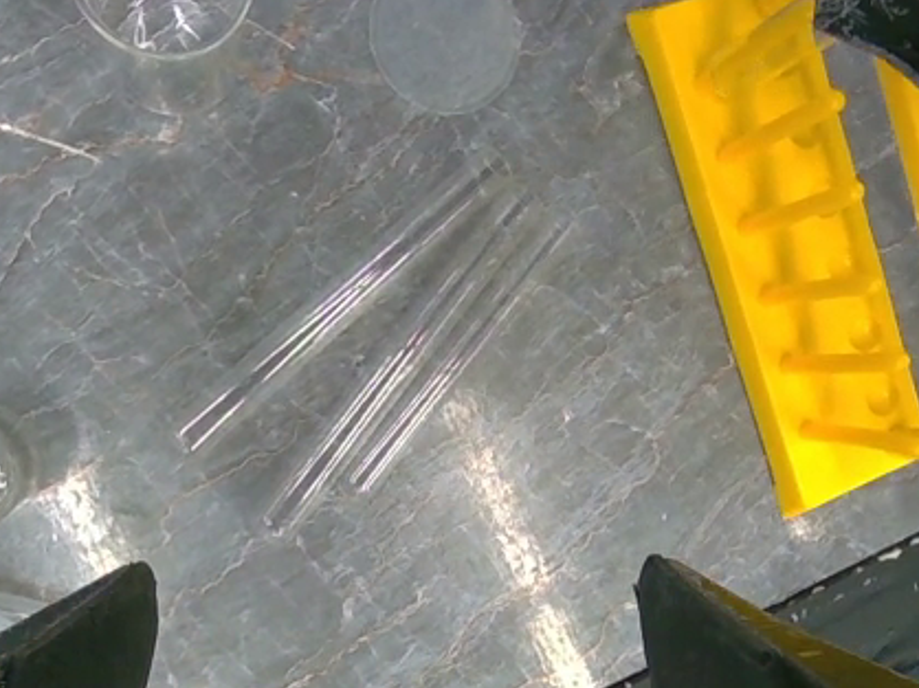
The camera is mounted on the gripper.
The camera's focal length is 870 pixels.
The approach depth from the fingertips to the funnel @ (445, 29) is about 29 centimetres.
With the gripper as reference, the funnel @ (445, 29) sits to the right.
